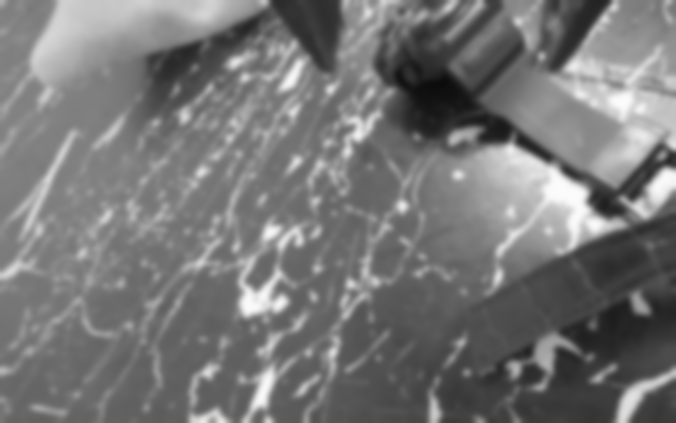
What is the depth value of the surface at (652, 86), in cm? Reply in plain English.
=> The picture puts the surface at (652, 86) at a depth of 12.2 cm.
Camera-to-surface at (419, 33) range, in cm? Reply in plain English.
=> The distance from the camera to the surface at (419, 33) is 14.9 cm.
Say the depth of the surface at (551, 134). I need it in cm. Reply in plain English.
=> Along the camera's viewing axis, the surface at (551, 134) is 13.3 cm out.
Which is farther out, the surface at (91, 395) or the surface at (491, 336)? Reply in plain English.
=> Depth comparison of the surface at (91, 395) and the surface at (491, 336): the farther is the surface at (91, 395).
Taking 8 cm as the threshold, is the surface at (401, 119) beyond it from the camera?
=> yes
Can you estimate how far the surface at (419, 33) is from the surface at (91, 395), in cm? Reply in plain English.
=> The straight-line distance between the surface at (91, 395) and the surface at (419, 33) is 19.3 cm.
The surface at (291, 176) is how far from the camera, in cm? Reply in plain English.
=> The surface at (291, 176) has a depth from the camera of 19.5 cm.
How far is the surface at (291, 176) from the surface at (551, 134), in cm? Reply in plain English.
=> Measured point to point, the surface at (291, 176) and the surface at (551, 134) are 11.2 cm apart.
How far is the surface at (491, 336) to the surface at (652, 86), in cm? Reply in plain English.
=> The actual distance between the surface at (491, 336) and the surface at (652, 86) is close to 9.6 cm.
